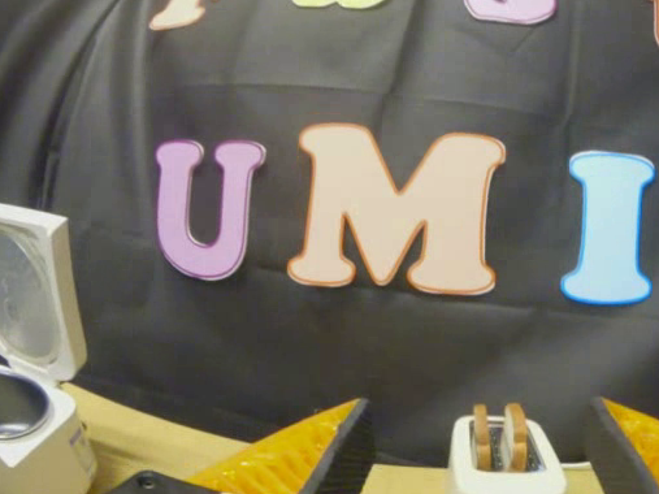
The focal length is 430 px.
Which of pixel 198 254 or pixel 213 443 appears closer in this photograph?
pixel 213 443

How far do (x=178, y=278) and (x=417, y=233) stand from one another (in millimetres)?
491

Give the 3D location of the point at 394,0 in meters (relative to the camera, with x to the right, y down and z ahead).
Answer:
(0.088, -0.603, 0.762)

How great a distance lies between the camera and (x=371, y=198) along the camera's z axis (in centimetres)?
75.1

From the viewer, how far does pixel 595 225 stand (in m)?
0.64

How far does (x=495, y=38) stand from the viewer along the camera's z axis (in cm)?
73.2

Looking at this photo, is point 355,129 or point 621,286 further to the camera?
point 355,129

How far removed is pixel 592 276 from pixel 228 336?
714 millimetres

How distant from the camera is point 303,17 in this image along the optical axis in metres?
0.77

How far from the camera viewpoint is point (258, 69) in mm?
776

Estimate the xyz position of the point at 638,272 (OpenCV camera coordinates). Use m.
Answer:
(0.542, 0.057, 0.593)

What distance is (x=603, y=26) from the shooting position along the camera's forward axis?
2.200 feet

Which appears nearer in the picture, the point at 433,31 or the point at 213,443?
the point at 213,443

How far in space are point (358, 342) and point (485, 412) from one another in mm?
331

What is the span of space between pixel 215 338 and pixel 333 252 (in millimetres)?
325

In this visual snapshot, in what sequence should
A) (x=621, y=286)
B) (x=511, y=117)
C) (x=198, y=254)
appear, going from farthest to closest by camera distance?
1. (x=198, y=254)
2. (x=511, y=117)
3. (x=621, y=286)

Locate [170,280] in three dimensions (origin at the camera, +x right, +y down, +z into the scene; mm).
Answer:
(-336, 75, 818)

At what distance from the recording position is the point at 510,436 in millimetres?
432

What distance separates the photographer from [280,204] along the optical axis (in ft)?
2.56

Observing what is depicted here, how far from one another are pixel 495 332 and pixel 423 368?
15.5 centimetres

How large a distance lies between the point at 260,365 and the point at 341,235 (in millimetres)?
340

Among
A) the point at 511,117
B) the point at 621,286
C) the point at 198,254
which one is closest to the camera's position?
the point at 621,286

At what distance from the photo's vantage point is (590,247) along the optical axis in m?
0.63
